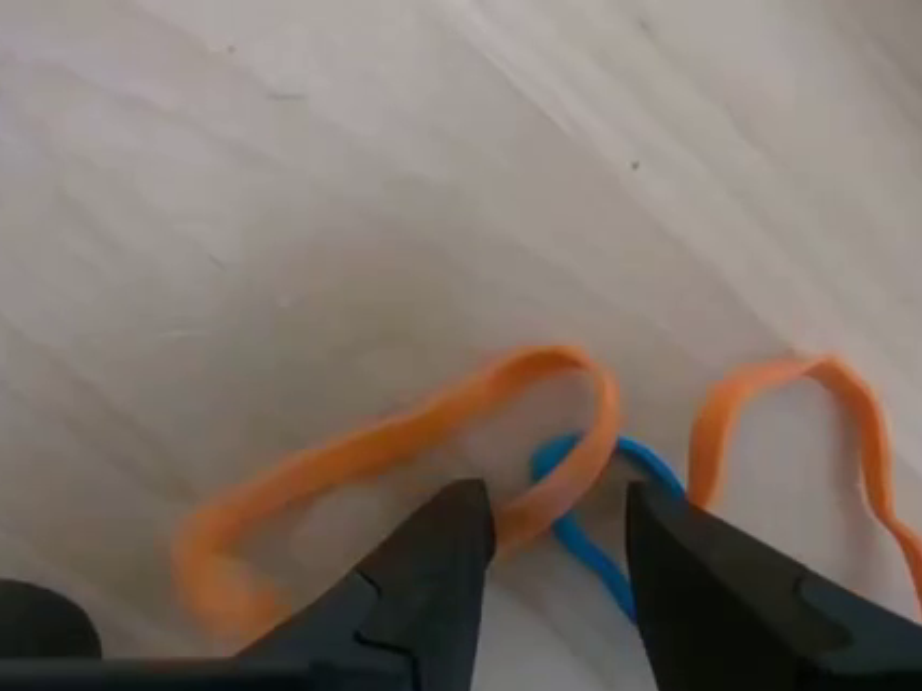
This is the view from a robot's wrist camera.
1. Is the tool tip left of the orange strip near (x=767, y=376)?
yes
